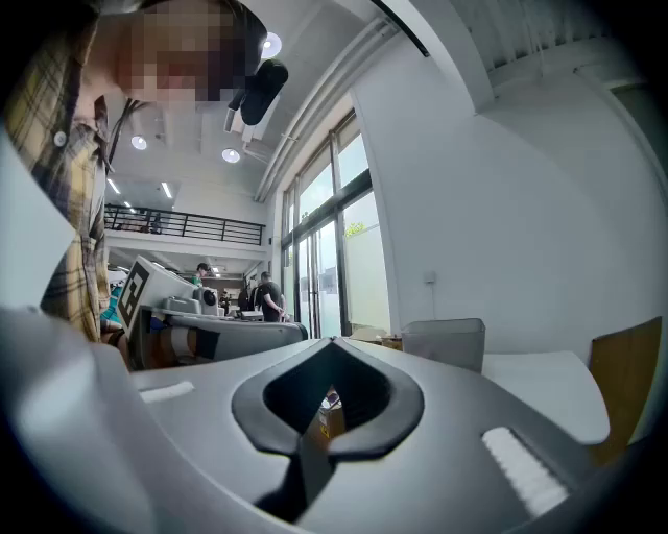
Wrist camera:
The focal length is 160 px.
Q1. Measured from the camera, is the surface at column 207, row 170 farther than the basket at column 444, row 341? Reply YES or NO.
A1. YES.

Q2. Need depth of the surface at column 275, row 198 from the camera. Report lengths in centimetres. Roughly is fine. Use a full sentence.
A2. The surface at column 275, row 198 lies at roughly 488 cm from the camera.

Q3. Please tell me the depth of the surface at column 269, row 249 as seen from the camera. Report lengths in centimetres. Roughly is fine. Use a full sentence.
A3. Seen from the camera, the surface at column 269, row 249 lies at a depth of 469 cm.

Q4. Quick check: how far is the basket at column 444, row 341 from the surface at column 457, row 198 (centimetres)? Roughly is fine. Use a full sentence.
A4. The basket at column 444, row 341 and the surface at column 457, row 198 are 96 cm apart.

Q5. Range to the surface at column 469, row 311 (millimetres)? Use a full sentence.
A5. Along the camera's viewing axis, the surface at column 469, row 311 is 798 mm out.

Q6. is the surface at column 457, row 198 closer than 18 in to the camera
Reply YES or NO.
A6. NO.

